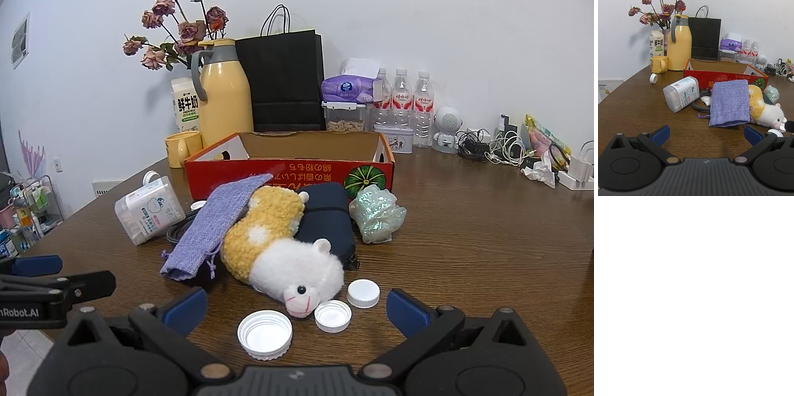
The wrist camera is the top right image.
- required jaw opening for the tub at <683, 95> (m): 0.090
- the purple pouch at <729, 103> distance to camera (m): 0.263
- range the counter at <629, 111> to the red box at <723, 77> (m): 0.320
